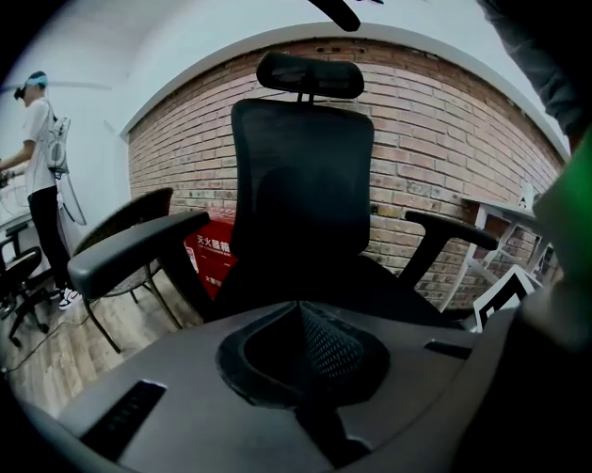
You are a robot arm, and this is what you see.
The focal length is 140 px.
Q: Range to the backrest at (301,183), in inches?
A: 17.5 inches
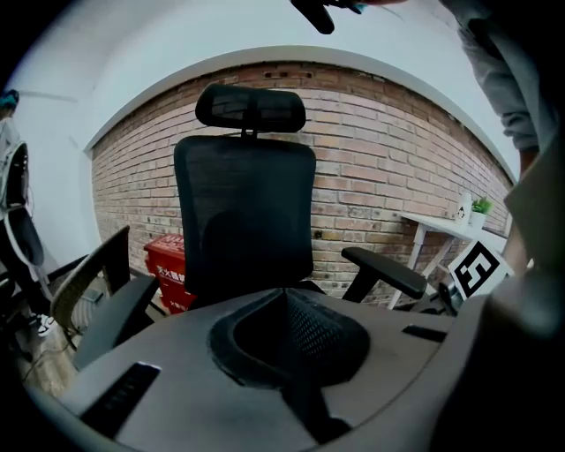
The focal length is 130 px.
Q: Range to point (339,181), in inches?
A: 23.0 inches
